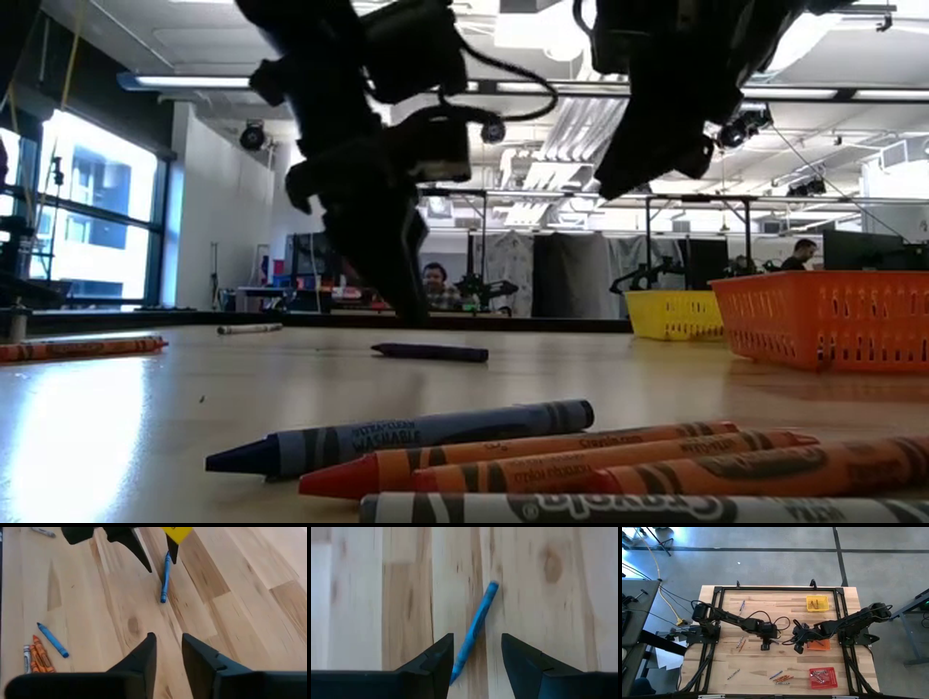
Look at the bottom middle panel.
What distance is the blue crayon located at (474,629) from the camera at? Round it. Depth: 13 cm.
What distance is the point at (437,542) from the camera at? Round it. Depth: 14 cm.
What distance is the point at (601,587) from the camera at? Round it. Depth: 14 cm.
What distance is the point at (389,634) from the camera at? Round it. Depth: 13 cm.
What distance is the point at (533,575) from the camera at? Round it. Depth: 14 cm.
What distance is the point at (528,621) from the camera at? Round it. Depth: 14 cm.
